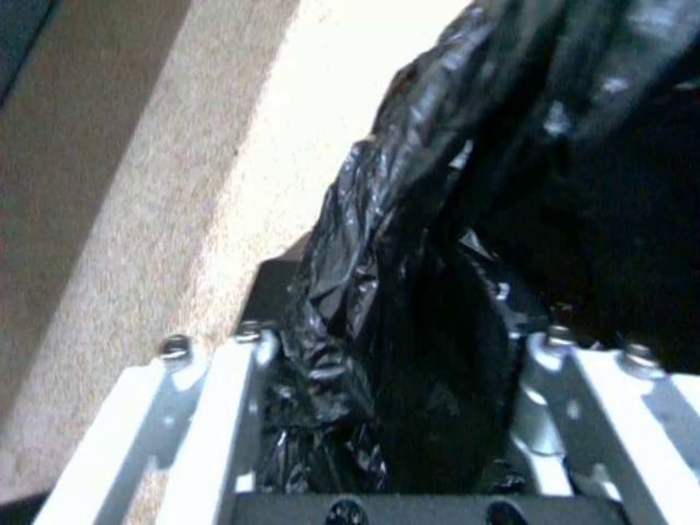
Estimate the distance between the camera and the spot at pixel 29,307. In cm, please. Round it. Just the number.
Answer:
41
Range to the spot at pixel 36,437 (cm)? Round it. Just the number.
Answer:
38
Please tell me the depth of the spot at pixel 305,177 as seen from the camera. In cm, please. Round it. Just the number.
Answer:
40
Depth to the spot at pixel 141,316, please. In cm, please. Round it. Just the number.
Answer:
39
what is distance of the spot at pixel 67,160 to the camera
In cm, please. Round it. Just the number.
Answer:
44
